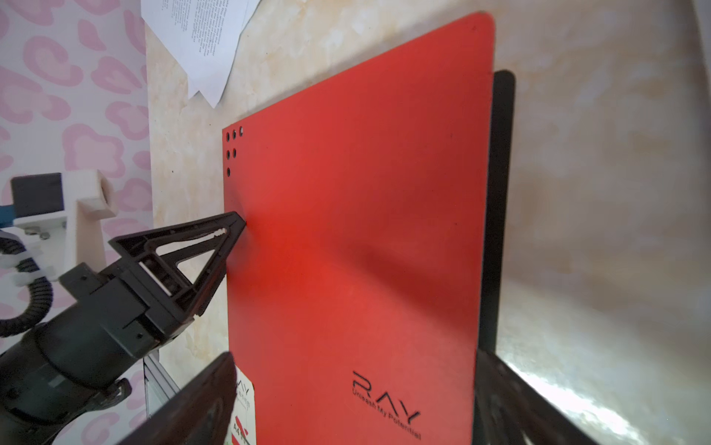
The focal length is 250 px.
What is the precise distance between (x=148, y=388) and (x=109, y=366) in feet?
1.65

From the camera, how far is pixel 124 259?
6.08 inches

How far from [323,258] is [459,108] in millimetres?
101

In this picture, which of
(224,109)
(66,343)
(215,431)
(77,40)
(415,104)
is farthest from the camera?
(77,40)

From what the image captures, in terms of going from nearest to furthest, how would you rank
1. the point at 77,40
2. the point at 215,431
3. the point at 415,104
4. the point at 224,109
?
the point at 215,431, the point at 415,104, the point at 224,109, the point at 77,40

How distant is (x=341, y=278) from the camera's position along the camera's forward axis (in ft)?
0.46

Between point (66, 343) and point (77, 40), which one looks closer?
point (66, 343)

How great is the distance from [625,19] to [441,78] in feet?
0.23

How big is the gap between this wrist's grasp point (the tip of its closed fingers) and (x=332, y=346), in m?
0.06

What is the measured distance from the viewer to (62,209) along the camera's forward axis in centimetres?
17.3

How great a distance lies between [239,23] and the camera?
0.24 m

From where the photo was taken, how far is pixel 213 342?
12.74 inches

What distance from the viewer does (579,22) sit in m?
0.10

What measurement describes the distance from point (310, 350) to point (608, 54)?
0.20 meters

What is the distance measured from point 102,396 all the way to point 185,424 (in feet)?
0.54

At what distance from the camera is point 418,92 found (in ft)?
0.35

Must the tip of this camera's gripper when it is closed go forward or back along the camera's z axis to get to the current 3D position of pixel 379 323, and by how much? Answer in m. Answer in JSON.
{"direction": "forward", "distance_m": 0.028}

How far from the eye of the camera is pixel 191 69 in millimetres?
298

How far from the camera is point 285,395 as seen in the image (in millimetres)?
196

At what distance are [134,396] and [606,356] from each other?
0.75 meters

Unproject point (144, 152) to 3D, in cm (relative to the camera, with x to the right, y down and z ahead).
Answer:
(-39.7, -12.6, 47.2)

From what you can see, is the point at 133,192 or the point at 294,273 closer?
the point at 294,273

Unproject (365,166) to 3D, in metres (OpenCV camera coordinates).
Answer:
(0.006, -0.027, 0.127)

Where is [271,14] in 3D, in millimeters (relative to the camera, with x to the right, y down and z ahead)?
(-70, -167, 212)

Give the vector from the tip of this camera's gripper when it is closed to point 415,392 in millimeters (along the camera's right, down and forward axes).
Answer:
(29, 20, 17)

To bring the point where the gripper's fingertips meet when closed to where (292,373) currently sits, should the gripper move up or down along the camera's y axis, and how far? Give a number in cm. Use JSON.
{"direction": "down", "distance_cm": 5.3}
